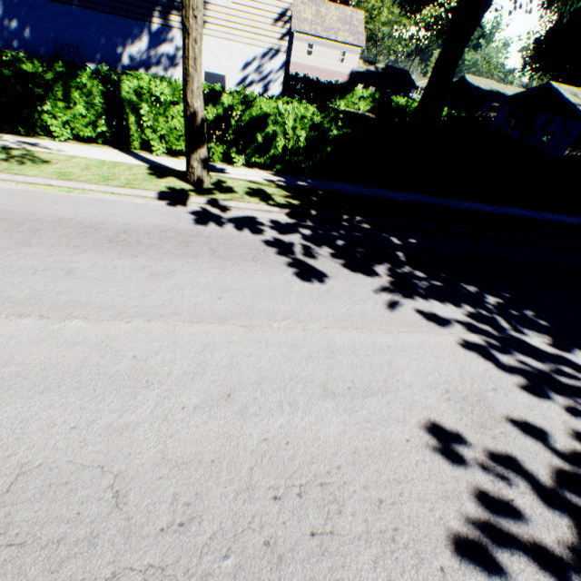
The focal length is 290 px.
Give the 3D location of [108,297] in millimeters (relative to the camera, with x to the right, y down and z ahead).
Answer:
(-2780, 104, 4438)

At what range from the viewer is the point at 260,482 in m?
2.86

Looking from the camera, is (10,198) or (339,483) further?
(10,198)

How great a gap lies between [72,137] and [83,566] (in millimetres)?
11058

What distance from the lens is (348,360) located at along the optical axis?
4258 millimetres

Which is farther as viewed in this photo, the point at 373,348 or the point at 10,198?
the point at 10,198

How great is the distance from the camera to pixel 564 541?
2908 mm

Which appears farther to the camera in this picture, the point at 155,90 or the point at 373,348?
the point at 155,90

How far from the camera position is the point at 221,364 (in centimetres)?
384

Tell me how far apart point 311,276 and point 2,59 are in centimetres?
1076

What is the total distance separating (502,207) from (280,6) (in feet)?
37.3

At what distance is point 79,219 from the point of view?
6.04m

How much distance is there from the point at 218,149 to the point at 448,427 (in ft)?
32.9

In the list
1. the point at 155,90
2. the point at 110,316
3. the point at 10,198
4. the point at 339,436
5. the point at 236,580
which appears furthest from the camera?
the point at 155,90

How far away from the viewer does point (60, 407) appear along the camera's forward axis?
3.08 m

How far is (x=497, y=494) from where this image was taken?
3.16 metres

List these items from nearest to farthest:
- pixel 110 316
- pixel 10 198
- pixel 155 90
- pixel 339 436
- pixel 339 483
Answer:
pixel 339 483 → pixel 339 436 → pixel 110 316 → pixel 10 198 → pixel 155 90

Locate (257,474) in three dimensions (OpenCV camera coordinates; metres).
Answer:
(-0.33, 1.84, 2.91)

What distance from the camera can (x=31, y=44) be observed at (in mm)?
10062

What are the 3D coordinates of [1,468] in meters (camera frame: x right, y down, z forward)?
(-2.58, 1.59, 2.59)

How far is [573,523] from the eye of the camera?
3045 mm

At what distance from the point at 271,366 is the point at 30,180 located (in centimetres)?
748

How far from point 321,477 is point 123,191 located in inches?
298
